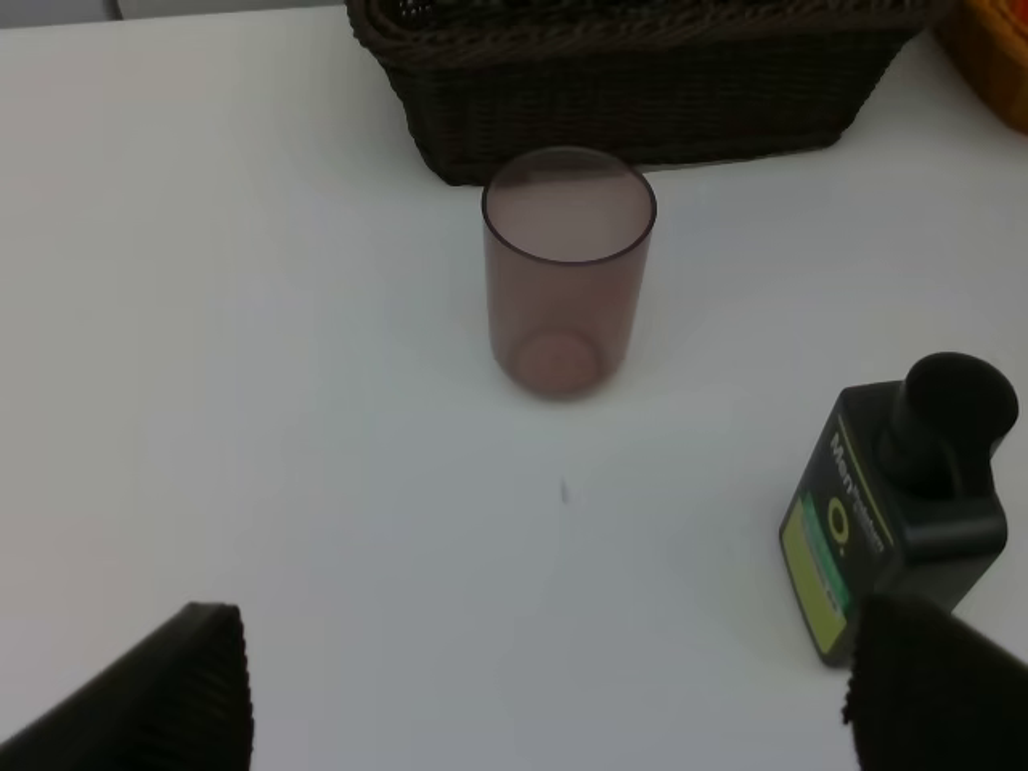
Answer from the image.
The actual length of the cup is close to 4 inches.
From the viewpoint of this photo, the cup is 14 inches away.
The camera sees the dark basket at a depth of 19 inches.
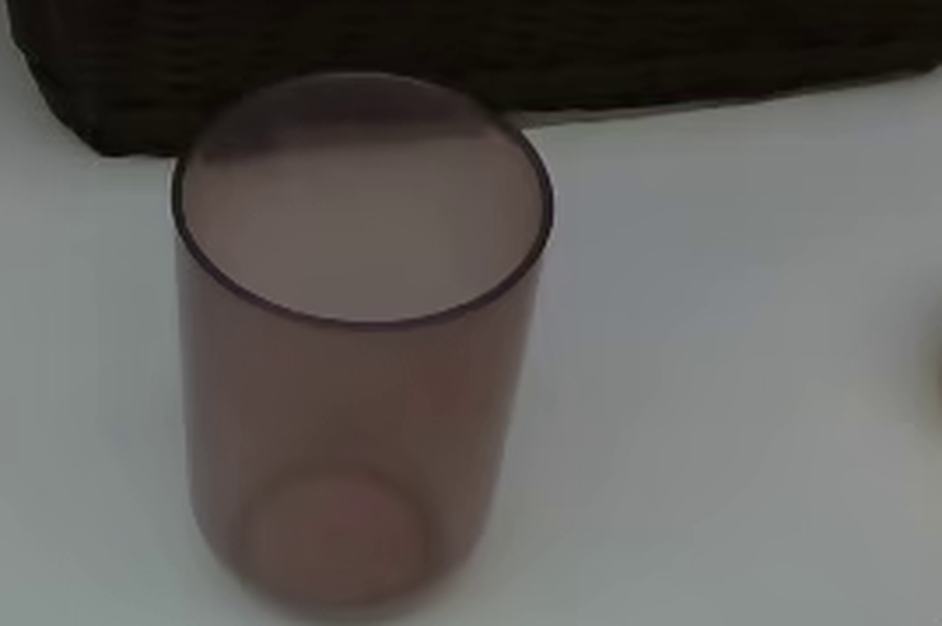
The actual length of the translucent pinkish cup is close to 4 inches.
From the viewpoint of this photo, the translucent pinkish cup is 14 inches away.
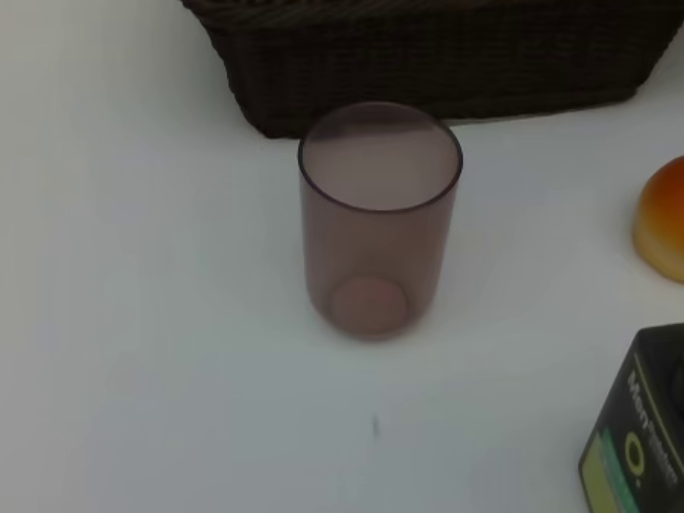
The actual length of the pinkish cup is close to 4 inches.
From the viewpoint of this photo, the pinkish cup is 14 inches away.
